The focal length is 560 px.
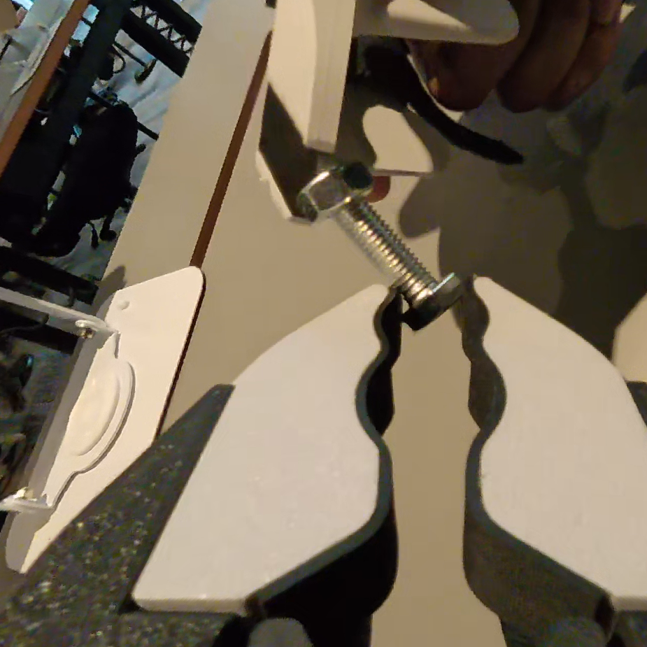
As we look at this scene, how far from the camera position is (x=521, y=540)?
0.216 ft

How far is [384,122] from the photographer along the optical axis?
18.2 centimetres

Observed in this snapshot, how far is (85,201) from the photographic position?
217.1 cm

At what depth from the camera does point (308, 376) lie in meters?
0.099

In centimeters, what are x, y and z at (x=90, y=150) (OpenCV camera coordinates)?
(-77.7, -60.5, 221.6)

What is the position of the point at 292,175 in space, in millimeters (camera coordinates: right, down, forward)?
(-5, -36, 144)

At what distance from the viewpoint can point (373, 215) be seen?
0.132m

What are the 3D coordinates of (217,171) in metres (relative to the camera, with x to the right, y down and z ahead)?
(-0.080, -0.125, 0.503)

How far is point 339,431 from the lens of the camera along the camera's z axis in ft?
0.285

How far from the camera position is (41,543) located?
43.9 centimetres

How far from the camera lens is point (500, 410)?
0.086 m

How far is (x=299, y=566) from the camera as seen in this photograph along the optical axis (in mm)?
68
